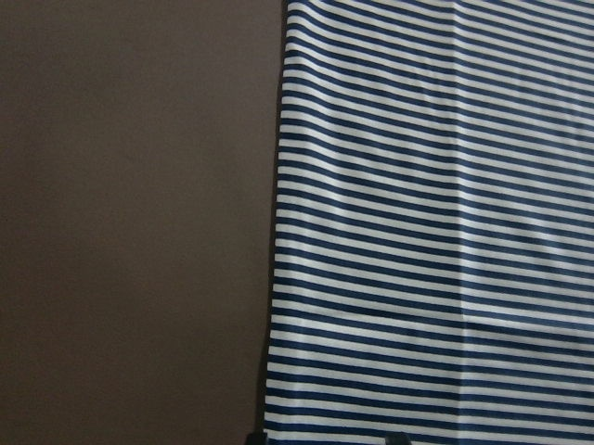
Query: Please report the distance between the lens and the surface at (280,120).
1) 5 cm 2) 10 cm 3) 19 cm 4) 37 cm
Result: 3
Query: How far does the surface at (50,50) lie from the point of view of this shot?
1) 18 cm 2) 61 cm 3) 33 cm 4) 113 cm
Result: 1
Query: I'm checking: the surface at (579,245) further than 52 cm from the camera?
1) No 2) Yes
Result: 1
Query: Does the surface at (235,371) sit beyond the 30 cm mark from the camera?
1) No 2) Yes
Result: 1
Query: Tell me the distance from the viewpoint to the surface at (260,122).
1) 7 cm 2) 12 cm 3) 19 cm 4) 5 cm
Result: 3
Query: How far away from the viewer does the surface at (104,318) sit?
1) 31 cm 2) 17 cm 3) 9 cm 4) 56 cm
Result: 2
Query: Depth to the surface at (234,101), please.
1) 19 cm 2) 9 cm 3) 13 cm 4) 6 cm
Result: 1
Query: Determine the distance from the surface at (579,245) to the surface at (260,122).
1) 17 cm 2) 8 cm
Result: 1
